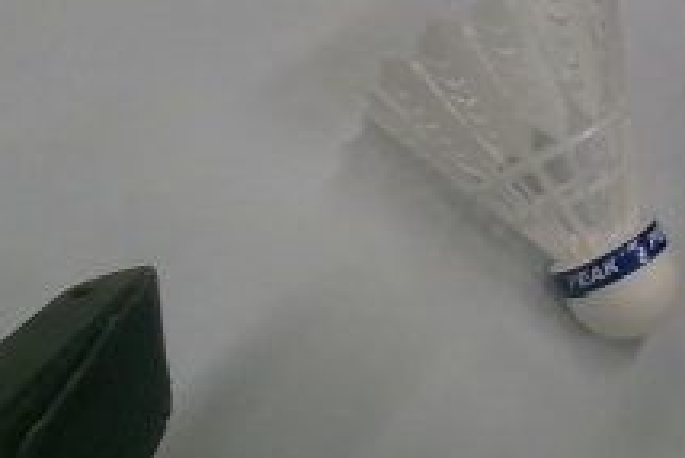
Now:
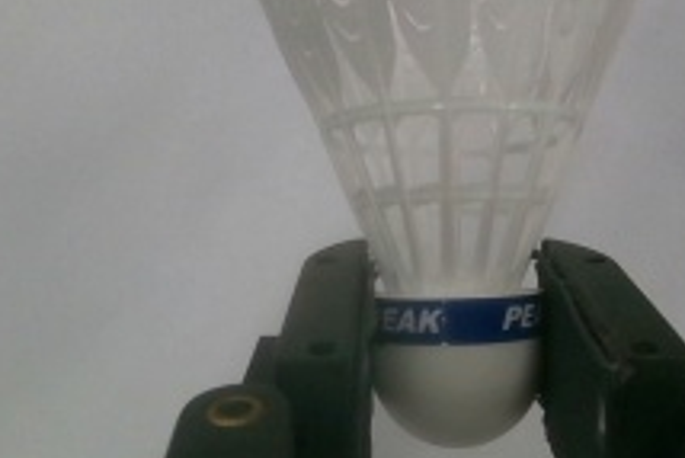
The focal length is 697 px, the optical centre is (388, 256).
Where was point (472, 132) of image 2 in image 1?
moved
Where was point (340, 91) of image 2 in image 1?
moved
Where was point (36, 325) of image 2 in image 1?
out of view
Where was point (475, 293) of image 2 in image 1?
moved
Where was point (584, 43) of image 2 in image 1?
moved
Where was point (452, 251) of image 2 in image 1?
moved
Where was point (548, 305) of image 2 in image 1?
on the gripper
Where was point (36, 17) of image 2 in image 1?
out of view
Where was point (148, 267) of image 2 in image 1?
out of view
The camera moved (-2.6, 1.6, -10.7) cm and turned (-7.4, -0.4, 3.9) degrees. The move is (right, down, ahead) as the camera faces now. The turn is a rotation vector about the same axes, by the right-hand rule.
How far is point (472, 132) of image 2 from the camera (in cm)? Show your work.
In image 1: it moved, so can't triangulate
Estimated depth ~ 7.4 cm
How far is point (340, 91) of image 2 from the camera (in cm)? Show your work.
In image 1: it moved, so can't triangulate
Estimated depth ~ 7.7 cm
